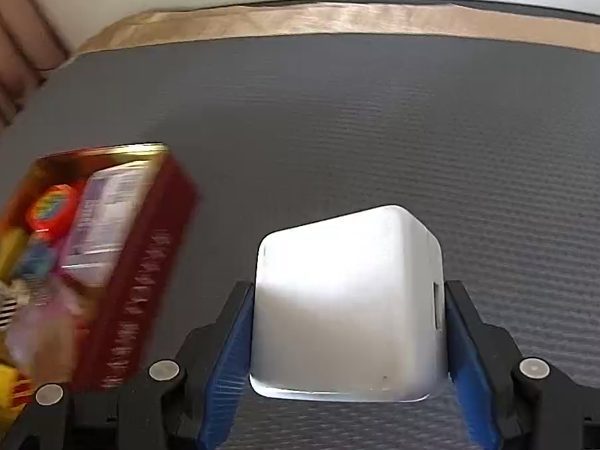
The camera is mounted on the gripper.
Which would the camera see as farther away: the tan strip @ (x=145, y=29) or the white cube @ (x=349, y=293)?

the tan strip

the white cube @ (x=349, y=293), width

5.0 cm

